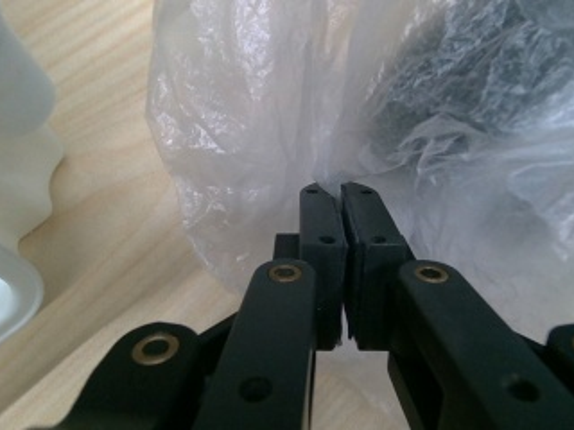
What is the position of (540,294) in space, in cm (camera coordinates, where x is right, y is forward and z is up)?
(7.7, 11.4, -2.4)

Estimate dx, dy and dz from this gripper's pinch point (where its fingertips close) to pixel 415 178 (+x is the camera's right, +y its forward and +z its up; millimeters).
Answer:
(24, 6, 19)

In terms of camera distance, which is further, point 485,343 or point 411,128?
point 411,128

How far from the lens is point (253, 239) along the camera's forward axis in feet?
0.39

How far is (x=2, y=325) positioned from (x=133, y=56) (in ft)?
0.35

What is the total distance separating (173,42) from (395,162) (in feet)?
0.27

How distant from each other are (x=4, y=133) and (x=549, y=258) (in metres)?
0.14

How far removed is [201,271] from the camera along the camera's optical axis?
0.434ft

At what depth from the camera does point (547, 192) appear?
11.8cm

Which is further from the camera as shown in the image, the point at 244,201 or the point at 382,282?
the point at 244,201

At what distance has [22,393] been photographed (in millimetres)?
121

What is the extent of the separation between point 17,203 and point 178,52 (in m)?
0.07

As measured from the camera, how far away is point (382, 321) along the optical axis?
0.265ft

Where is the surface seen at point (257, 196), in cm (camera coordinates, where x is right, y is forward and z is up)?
(-0.9, 11.6, 0.6)

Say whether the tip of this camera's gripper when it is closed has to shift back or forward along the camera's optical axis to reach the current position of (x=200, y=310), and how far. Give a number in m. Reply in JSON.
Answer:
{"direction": "forward", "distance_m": 0.019}

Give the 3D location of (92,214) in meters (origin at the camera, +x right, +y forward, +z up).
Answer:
(-0.067, 0.137, 0.000)

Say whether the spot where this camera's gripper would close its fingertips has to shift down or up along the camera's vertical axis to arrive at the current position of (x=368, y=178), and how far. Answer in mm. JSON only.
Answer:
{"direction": "up", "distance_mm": 19}

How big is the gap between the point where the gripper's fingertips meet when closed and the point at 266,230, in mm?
22

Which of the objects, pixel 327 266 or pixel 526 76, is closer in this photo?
pixel 327 266

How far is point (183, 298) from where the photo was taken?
13.3 cm

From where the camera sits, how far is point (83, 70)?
15.3 centimetres

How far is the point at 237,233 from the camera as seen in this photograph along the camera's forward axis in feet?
0.39

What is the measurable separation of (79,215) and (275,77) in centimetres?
8.1

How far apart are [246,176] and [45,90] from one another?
5.3 centimetres

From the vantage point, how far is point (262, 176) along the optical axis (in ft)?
0.38

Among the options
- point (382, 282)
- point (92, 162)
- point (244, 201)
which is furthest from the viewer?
point (92, 162)

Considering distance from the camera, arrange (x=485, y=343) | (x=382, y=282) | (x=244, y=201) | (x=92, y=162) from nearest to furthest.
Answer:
(x=485, y=343) < (x=382, y=282) < (x=244, y=201) < (x=92, y=162)
